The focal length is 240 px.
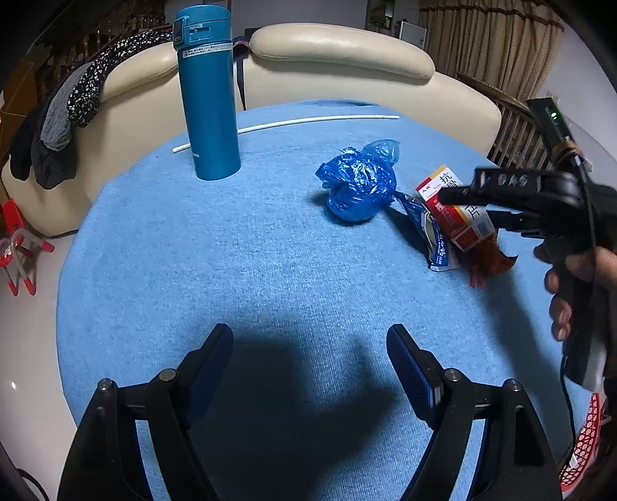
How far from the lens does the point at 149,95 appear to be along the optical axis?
0.444 m

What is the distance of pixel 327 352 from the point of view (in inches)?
6.04

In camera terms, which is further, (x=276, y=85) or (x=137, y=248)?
(x=276, y=85)

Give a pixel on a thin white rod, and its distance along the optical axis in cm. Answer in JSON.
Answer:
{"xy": [308, 120], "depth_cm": 42.7}

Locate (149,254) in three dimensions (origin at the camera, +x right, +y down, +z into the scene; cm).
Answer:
(-15.5, -1.0, 19.4)

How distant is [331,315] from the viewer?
17.1 centimetres

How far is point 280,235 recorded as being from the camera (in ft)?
0.716

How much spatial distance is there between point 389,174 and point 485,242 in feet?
0.429

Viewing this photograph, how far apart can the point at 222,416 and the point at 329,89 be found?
71.1 centimetres

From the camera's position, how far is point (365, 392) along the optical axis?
13.6cm

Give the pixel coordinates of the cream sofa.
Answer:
(339, 50)

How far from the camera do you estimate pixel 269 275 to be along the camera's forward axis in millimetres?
190

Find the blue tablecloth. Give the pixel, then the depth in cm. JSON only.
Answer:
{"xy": [231, 270], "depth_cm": 19.0}

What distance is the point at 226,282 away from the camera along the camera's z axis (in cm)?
18.3

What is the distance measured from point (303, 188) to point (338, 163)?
7.8 centimetres

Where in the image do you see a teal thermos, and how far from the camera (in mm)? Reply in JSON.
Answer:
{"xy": [208, 96], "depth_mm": 194}

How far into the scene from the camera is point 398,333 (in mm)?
103

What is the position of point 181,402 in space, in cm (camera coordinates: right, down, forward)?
(-4.2, 4.6, 6.1)

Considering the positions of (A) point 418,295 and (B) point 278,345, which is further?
(A) point 418,295

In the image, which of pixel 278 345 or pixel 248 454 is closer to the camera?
pixel 248 454

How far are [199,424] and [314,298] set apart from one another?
0.124 m
